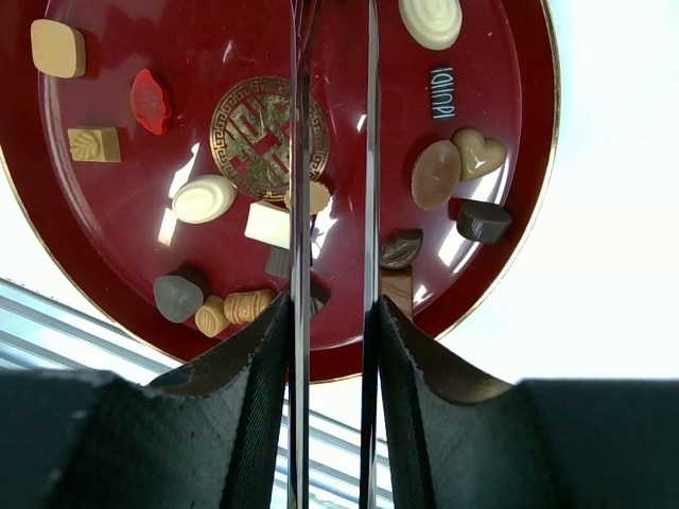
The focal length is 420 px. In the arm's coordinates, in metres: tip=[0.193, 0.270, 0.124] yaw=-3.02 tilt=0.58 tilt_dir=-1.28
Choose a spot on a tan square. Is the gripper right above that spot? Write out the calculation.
Tan square: at (57, 45)
Where the gripper would land: (356, 231)
Error right in the image ≈ -0.162 m
Error up in the image ≈ 0.101 m
Image right, in the arm's axes = (cos(yaw), sin(yaw)) = (cos(-3.02), sin(-3.02)) = (-0.993, -0.121)
Image up, in the arm's axes = (-sin(yaw), cos(yaw)) = (0.121, -0.993)
Move = error right × image right + error up × image up = -0.162 × (-0.993, -0.121) + 0.101 × (0.121, -0.993) = (0.173, -0.081) m
Target = tip + move = (0.193, 0.270) + (0.173, -0.081) = (0.366, 0.189) m
Length of the move = √(0.173² + (-0.081)²) = 0.191 m
Lined up (within 0.02 m)? 0.191 ≥ 0.02, so no
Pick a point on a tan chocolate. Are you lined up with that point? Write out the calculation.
Tan chocolate: at (210, 318)
Where the gripper would land: (356, 231)
Error right in the image ≈ -0.092 m
Error up in the image ≈ -0.058 m
Image right, in the arm's axes = (cos(yaw), sin(yaw)) = (cos(-3.02), sin(-3.02)) = (-0.993, -0.121)
Image up, in the arm's axes = (-sin(yaw), cos(yaw)) = (0.121, -0.993)
Move = error right × image right + error up × image up = -0.092 × (-0.993, -0.121) + (-0.058) × (0.121, -0.993) = (0.084, 0.069) m
Target = tip + move = (0.193, 0.270) + (0.084, 0.069) = (0.277, 0.339) m
Length of the move = √(0.084² + 0.069²) = 0.109 m
Lined up (within 0.02 m)? 0.109 ≥ 0.02, so no
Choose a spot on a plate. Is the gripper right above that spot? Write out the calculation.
Plate: at (104, 222)
Where the gripper would land: (356, 231)
Error right in the image ≈ -0.162 m
Error up in the image ≈ 0.001 m
Image right, in the arm's axes = (cos(yaw), sin(yaw)) = (cos(-3.02), sin(-3.02)) = (-0.993, -0.121)
Image up, in the arm's axes = (-sin(yaw), cos(yaw)) = (0.121, -0.993)
Move = error right × image right + error up × image up = -0.162 × (-0.993, -0.121) + 0.001 × (0.121, -0.993) = (0.161, 0.019) m
Target = tip + move = (0.193, 0.270) + (0.161, 0.019) = (0.354, 0.289) m
Length of the move = √(0.161² + 0.019²) = 0.162 m
Lined up (within 0.02 m)? 0.162 ≥ 0.02, so no
